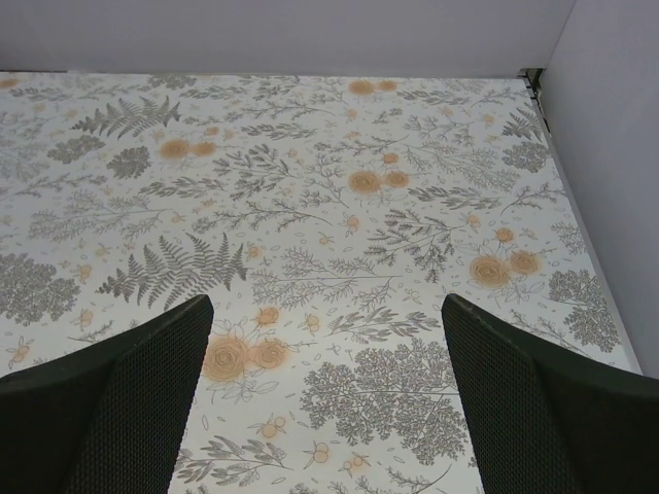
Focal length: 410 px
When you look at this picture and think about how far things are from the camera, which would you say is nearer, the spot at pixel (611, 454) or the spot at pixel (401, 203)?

spot at pixel (611, 454)

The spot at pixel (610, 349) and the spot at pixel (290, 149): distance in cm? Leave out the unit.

42.1

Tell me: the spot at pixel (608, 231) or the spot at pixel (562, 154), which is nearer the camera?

spot at pixel (608, 231)

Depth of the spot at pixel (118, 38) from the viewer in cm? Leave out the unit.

64.8

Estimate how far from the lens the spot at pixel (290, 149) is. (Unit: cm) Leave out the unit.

54.0

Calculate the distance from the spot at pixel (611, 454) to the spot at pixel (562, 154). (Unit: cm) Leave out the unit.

60.4

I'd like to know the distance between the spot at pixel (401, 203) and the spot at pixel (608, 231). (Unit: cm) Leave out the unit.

23.5

